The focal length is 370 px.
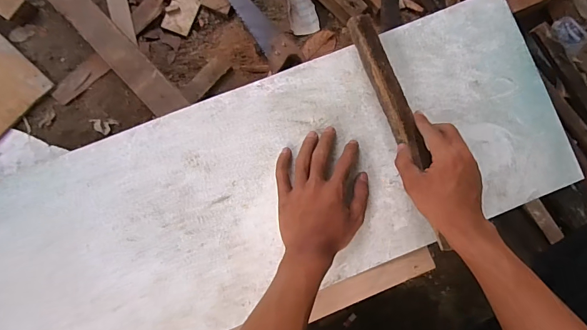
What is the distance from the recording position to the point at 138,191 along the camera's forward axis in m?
0.503

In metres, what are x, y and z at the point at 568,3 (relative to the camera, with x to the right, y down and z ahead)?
(0.605, -0.355, 0.764)

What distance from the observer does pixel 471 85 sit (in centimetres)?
48.5

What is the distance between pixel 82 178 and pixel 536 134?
59.0 cm

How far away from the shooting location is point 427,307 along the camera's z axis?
69.5 centimetres

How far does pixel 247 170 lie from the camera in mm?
491

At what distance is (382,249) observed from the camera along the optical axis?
1.534 ft

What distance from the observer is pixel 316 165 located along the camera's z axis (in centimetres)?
45.0

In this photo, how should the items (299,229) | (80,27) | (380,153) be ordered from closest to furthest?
1. (299,229)
2. (380,153)
3. (80,27)

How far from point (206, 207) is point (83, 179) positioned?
0.520 feet

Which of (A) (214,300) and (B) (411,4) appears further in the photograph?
(B) (411,4)

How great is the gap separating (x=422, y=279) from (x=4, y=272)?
655 mm

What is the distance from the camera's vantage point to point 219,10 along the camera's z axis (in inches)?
33.08

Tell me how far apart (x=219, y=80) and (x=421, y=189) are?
1.589 ft

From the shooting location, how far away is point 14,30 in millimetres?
858

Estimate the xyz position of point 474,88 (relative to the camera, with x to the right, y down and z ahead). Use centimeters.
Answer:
(24.7, -10.3, 48.3)

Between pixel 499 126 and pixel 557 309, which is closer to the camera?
pixel 557 309

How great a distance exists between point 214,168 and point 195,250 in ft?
0.348

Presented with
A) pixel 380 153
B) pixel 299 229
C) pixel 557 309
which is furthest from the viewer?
pixel 380 153

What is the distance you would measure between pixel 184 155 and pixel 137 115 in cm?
35.8

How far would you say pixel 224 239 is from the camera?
19.13 inches

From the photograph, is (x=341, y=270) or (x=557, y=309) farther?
(x=341, y=270)

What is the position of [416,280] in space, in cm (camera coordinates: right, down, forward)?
(24.7, 23.2, 71.4)
